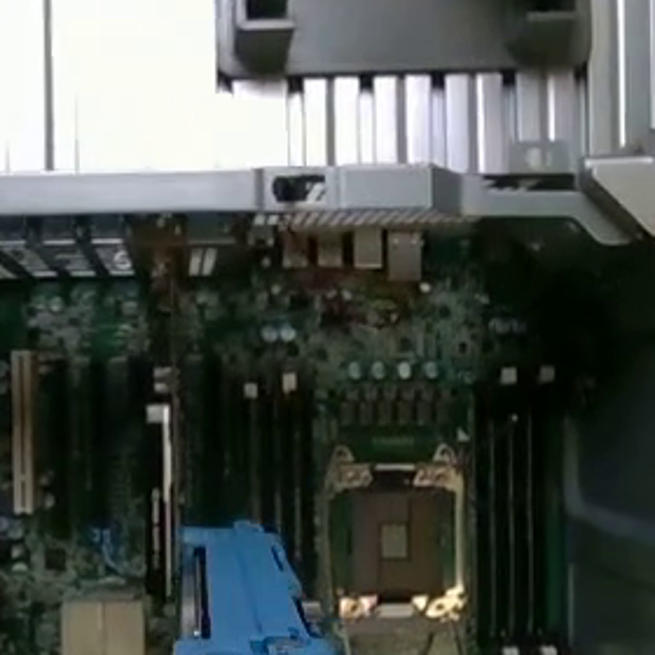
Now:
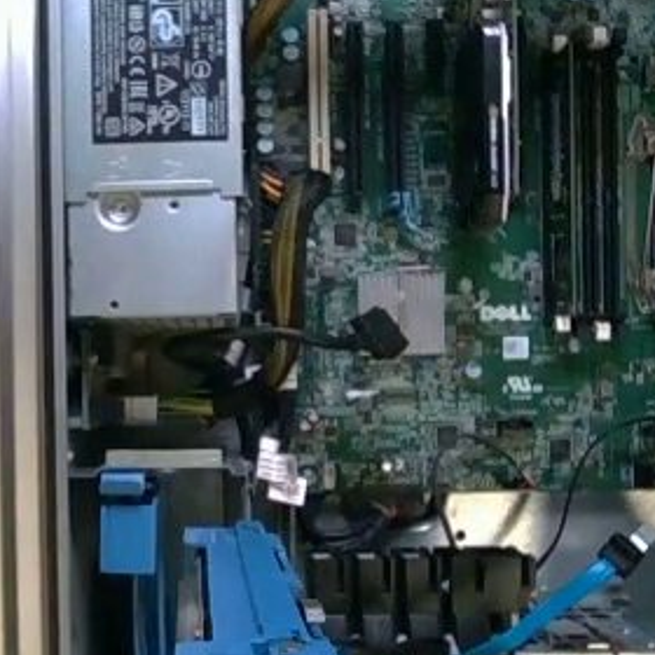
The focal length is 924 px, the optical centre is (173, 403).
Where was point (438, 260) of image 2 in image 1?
[146, 586]
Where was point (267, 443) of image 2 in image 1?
out of view
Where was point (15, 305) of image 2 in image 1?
out of view
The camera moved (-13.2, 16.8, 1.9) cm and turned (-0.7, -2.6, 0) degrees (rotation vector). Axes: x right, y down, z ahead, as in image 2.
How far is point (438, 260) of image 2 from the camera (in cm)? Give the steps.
Match in image 1: (146, 586)
Lens distortion: small
With the camera's turn undone = (146, 586) rotated by (0.7, 2.6, 0) degrees = (188, 574)
Parallax in y = 574 − 260 = 314 px
Pixels from centre = 574 − 403 = 171 px
Depth = (focal length × move down − pixels from centre × move ahead) ÷ parallax = (924 × 16.8 − 171 × 1.9) ÷ 314 = (15523.2 − 324.9) ÷ 314 = 15198.3 ÷ 314 = 48.4 cm
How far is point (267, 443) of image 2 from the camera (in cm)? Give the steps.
Match in image 1: out of view, so can't triangulate
Estimated depth ≈ 43.4 cm
